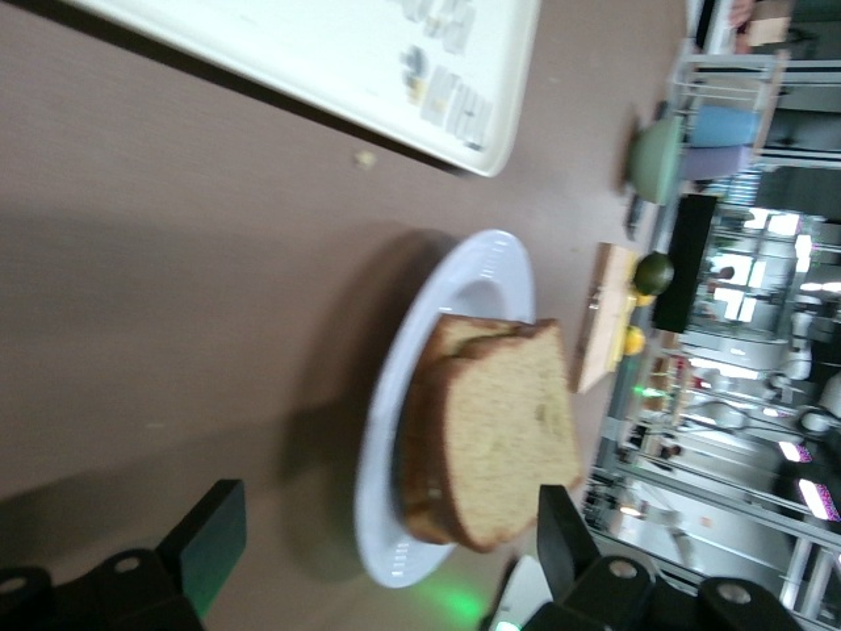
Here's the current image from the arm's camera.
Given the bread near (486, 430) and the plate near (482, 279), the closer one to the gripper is the bread.
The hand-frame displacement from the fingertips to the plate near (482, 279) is 45 mm right, 75 mm up and 149 mm forward.
